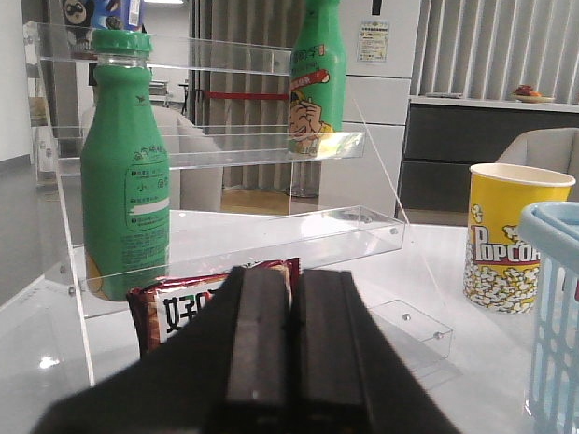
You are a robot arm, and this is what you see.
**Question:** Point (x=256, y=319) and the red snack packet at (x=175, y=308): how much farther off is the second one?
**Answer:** approx. 24.7 cm

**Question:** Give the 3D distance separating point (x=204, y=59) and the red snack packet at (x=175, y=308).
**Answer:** approx. 29.6 cm

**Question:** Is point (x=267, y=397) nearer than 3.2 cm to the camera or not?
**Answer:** no

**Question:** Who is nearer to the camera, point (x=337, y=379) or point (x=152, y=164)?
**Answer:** point (x=337, y=379)

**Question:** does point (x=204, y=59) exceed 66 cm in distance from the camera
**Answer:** no

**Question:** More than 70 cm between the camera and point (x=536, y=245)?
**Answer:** no

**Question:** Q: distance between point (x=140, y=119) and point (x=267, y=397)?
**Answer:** approx. 30.9 cm

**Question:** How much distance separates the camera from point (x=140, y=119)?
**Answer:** approx. 34.0 cm

